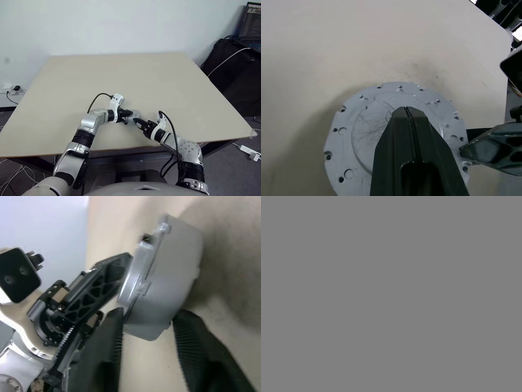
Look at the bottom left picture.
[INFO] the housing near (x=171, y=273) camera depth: 77 millimetres
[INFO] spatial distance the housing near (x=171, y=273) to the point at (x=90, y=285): 64 millimetres
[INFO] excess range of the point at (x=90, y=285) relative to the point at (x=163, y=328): 29 millimetres
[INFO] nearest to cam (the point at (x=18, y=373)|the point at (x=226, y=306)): The point at (x=226, y=306)
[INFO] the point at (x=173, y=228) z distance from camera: 84 millimetres
